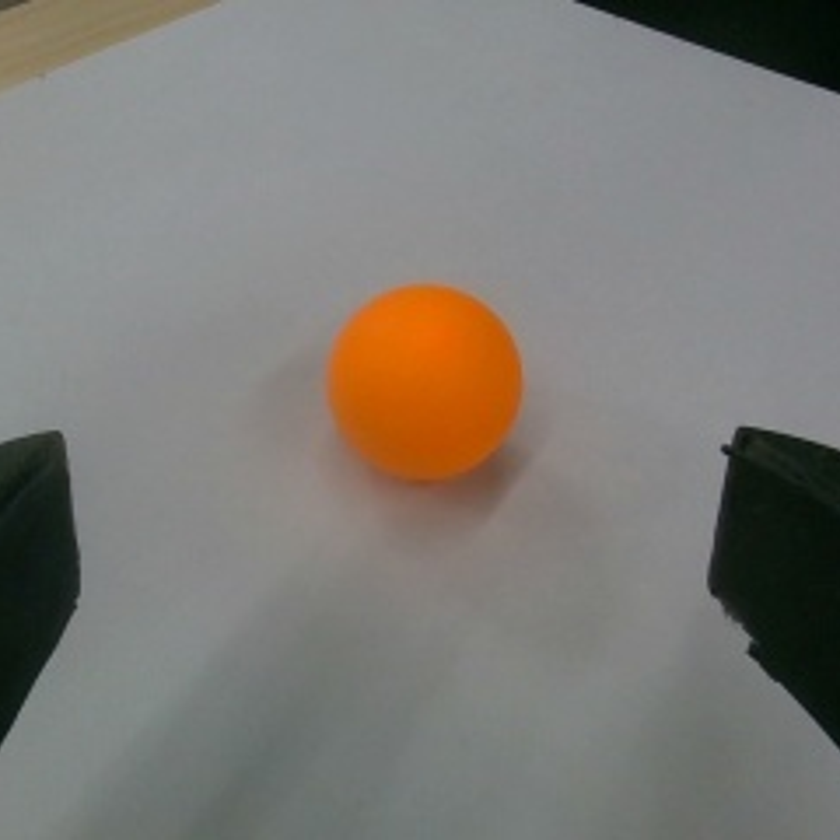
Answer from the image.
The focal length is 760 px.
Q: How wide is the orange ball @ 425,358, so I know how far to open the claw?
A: ~3.8 centimetres
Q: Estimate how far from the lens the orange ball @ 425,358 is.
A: ~14.3 centimetres
